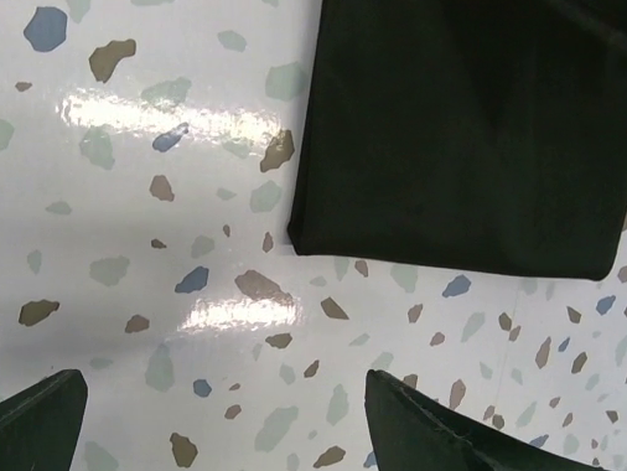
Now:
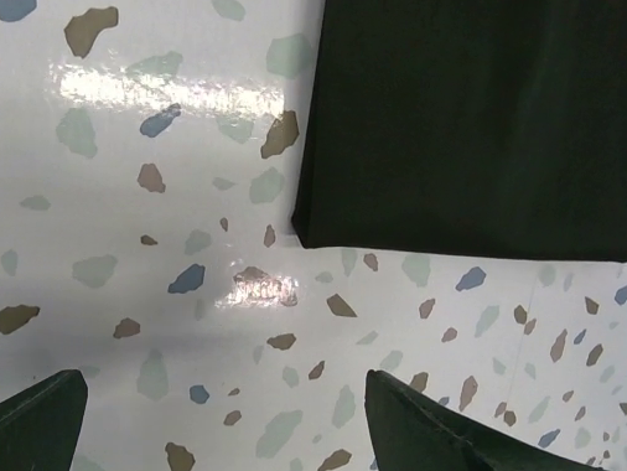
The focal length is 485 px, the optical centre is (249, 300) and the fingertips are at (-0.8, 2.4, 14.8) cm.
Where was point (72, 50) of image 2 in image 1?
[95, 76]
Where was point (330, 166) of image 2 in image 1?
[323, 179]
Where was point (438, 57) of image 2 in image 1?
[423, 83]
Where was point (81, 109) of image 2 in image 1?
[101, 127]
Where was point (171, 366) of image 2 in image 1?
[177, 360]
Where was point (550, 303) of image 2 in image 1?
[534, 311]
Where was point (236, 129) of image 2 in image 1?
[237, 146]
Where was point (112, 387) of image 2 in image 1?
[122, 378]
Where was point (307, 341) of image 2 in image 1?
[303, 341]
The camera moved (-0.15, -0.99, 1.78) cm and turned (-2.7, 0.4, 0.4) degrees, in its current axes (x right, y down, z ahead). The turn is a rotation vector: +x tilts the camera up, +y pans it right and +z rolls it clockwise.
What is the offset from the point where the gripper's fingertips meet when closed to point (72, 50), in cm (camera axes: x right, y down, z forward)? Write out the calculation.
In image 1: (95, 76)
Lens distortion: small
With the camera's turn undone = (95, 76) rotated by (2.7, -0.4, -0.4) degrees = (86, 48)
Disparity in x = 86 - 72 = 14 px
Pixels from centre = 86 - 249 = -163 px
Depth = (focal length · move right - pixels from centre · move ahead) / disparity = (485 · (-0.15) - (-163) · 1.78) / 14 = (-72.75 - (-290.14)) / 14 = 217.39 / 14 = 15.5 cm
Right of the camera = (x - centre x) · depth / focal length = (72 - 249) · 15.5 / 485 = -5.7 cm
Down from the camera = (y - centre y) · depth / focal length = (50 - 300) · 15.5 / 485 = -8.0 cm
Offset = (right, down, depth) - fingertips = (-5.7, -8.0, 15.5) - (-0.8, 2.4, 14.8) = (-4.9, -10.4, 0.7) cm
If I closed now, would that point be between the fingertips? no
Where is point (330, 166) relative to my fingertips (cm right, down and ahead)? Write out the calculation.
In image 1: (323, 179)
Lens distortion: small
With the camera's turn undone = (323, 179) rotated by (2.7, -0.4, -0.4) degrees = (320, 154)
Disparity in y = 154 - 166 = -12 px
Pixels from centre = 154 - 300 = -146 px
Depth = (focal length · move down - pixels from centre · move ahead) / disparity = (485 · (-0.99) - (-146) · 1.78) / (-12) = (-480.15 - (-259.88)) / (-12) = -220.27 / (-12) = 18.4 cm
Right of the camera = (x - centre x) · depth / focal length = (330 - 249) · 18.4 / 485 = 3.1 cm
Down from the camera = (y - centre y) · depth / focal length = (166 - 300) · 18.4 / 485 = -5.1 cm
Offset = (right, down, depth) - fingertips = (3.1, -5.1, 18.4) - (-0.8, 2.4, 14.8) = (3.9, -7.5, 3.6) cm
If I closed now, would that point be between the fingertips? no
